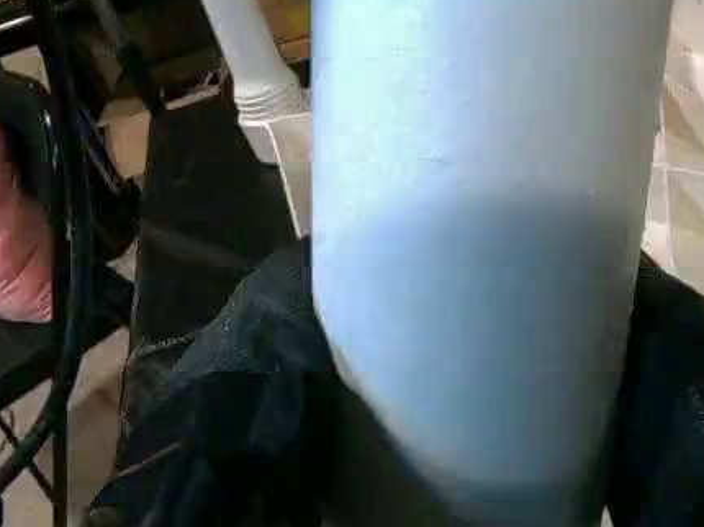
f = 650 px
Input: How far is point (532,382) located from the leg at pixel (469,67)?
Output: Somewhere around 34 millimeters.
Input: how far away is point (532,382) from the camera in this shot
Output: Maybe 70 millimeters.
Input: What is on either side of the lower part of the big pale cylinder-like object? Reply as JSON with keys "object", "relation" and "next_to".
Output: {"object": "dark fabric", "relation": "on either side of", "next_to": "big pale cylinder-like object"}
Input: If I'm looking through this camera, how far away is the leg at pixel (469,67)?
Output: The leg at pixel (469,67) sits about 60 millimeters away.
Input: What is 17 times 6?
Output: 17 times 6 is 102.
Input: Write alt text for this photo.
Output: Close-up of a smooth white rounded object with dark cloth around its lower part, in a cluttered indoor space.
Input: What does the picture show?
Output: A large white, cylinder-like object fills the foreground, with dark fabric beside it, a white ribbed post behind, and black tubing and something pink at the left.
